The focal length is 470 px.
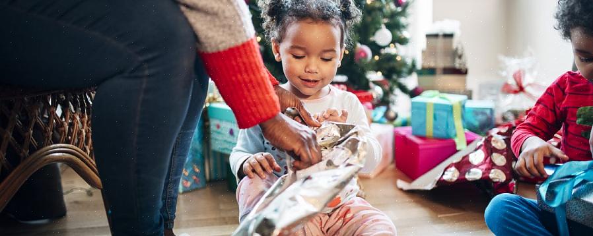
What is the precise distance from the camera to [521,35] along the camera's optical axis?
2709mm

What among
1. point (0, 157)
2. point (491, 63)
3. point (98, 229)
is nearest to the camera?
point (0, 157)

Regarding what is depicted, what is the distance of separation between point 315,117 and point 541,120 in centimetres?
48

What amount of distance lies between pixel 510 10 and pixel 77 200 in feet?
8.31

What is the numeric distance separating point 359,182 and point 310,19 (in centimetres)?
67

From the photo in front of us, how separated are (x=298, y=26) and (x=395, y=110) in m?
1.52

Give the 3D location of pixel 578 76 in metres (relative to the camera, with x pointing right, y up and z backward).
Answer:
(0.59, 0.09, -0.98)

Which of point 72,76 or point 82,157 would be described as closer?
point 72,76

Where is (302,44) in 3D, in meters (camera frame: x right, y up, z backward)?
(0.01, 0.17, -1.05)

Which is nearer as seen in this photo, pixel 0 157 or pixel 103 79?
pixel 103 79

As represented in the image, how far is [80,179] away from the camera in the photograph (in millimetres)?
1761

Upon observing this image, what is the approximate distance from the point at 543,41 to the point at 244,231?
232 centimetres

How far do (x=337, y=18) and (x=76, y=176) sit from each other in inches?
49.6

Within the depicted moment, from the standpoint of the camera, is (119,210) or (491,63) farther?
(491,63)

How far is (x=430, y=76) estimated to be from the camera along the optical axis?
2594 mm

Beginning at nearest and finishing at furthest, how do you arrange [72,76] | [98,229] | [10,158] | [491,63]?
[72,76]
[10,158]
[98,229]
[491,63]

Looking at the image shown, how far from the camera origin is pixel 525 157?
0.89m

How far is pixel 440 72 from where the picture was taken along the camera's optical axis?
102 inches

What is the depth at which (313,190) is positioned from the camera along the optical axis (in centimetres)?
67

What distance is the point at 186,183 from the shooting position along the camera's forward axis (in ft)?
5.28

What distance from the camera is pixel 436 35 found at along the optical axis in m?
2.57

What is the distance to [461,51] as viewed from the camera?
2.59 metres

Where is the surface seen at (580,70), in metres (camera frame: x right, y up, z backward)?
(0.53, 0.09, -0.88)
